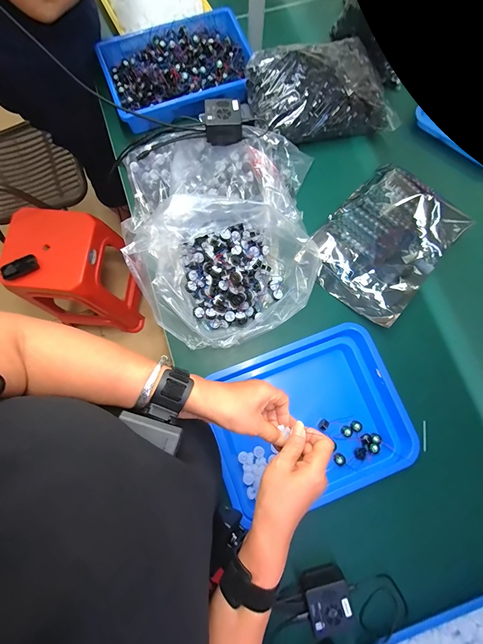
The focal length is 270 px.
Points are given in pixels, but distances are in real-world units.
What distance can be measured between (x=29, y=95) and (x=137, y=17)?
39.0 centimetres

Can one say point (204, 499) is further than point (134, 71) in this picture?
No

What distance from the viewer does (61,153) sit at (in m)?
1.111

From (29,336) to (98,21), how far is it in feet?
3.103

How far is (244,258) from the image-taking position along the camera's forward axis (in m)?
0.552

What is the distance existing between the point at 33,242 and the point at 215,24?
2.774ft

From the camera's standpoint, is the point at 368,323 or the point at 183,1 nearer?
the point at 368,323

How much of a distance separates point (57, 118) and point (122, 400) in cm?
84.6

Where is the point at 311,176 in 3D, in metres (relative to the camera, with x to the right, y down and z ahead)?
(0.199, -0.417, 0.783)

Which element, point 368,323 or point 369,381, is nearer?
point 369,381

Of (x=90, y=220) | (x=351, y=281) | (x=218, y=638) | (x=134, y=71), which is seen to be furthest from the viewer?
(x=90, y=220)

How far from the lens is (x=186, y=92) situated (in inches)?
26.55

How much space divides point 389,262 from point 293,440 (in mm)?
474

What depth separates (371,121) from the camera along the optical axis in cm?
67.7

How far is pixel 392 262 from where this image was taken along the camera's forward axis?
611 millimetres

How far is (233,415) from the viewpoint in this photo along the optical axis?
306 mm

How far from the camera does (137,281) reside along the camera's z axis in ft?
1.646

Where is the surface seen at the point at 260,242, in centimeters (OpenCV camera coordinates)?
(4.0, -16.8, 57.4)

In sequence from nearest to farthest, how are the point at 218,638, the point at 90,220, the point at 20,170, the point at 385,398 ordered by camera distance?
the point at 218,638 < the point at 385,398 < the point at 90,220 < the point at 20,170

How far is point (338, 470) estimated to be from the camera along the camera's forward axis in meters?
0.537

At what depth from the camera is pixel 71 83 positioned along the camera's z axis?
649mm

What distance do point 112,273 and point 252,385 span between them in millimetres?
1218

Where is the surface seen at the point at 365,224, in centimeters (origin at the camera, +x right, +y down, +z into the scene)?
(28.5, -22.5, 62.9)
